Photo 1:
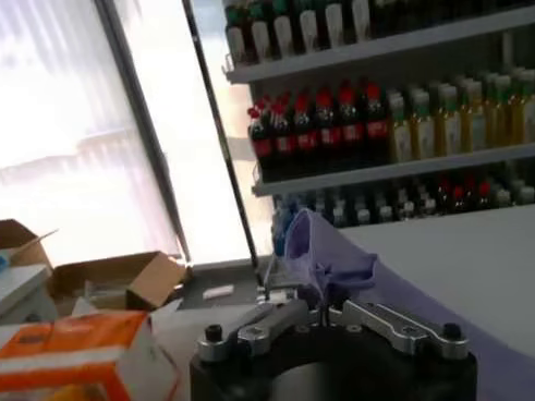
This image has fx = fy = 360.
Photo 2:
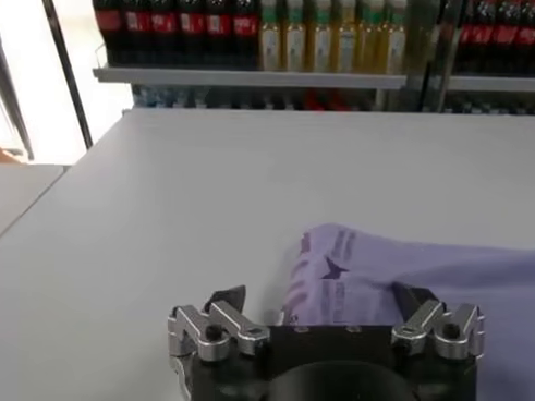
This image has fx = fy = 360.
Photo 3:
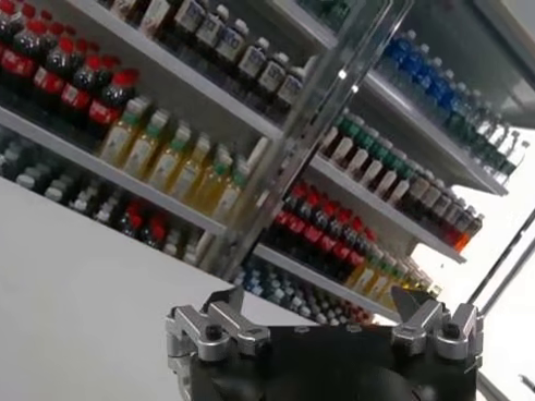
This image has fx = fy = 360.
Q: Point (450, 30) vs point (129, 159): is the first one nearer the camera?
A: nope
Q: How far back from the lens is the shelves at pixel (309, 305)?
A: 4.7 feet
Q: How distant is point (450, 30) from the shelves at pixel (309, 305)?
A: 4.1 feet
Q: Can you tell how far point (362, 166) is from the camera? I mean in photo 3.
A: 4.2 feet
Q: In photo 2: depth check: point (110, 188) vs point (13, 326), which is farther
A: point (110, 188)
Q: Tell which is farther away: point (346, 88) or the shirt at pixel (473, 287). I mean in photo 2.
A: point (346, 88)
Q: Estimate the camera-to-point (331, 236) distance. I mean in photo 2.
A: 0.9 feet
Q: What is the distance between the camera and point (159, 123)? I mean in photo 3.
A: 3.5 feet
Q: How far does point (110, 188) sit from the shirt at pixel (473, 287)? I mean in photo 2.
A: 1.1 feet
